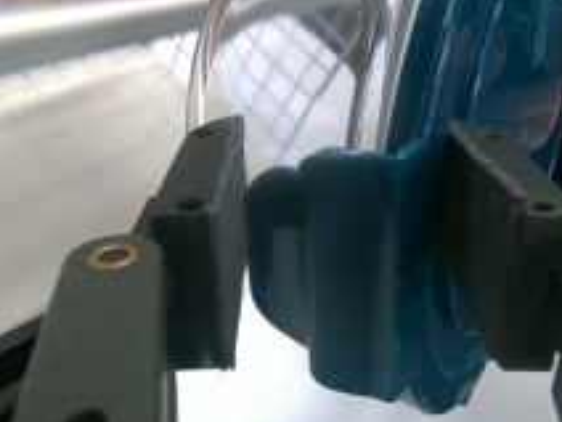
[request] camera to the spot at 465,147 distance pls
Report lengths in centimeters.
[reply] 10.2 cm.
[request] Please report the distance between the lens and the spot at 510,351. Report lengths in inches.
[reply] 3.5 in.
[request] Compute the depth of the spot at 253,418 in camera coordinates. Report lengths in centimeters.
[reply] 34.2 cm.
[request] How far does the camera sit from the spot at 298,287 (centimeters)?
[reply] 12.8 cm.
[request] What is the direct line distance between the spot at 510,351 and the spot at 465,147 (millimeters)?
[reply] 36 mm.
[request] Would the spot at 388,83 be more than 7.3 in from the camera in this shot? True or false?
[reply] False.
